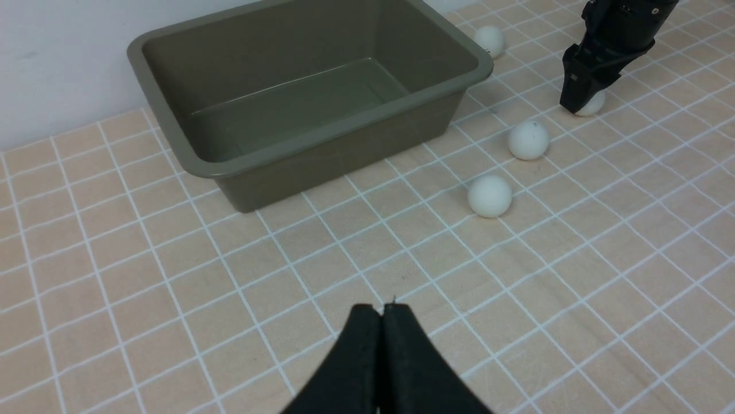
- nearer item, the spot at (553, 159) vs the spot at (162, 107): the spot at (162, 107)
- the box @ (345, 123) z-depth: 44 cm
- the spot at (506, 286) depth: 45 cm
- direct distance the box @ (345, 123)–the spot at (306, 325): 17 cm
